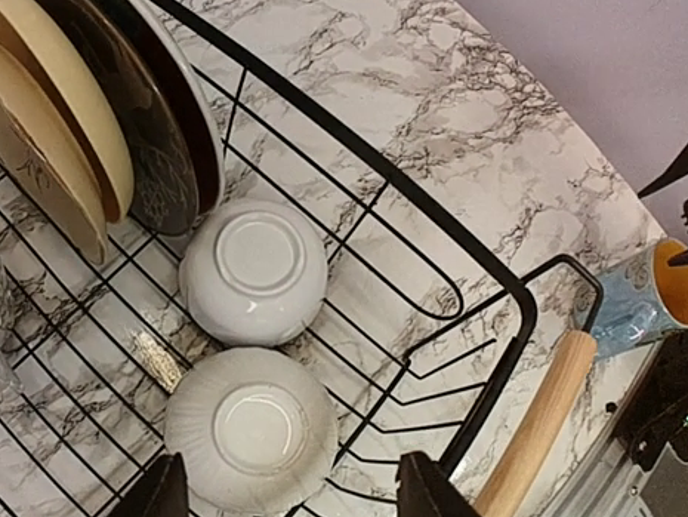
Work out how far the gripper fingertips are from the dark grey plate at pixel (138,111).
[a] 208.3 cm
[b] 47.1 cm
[c] 22.4 cm
[d] 99.1 cm
Answer:
[c] 22.4 cm
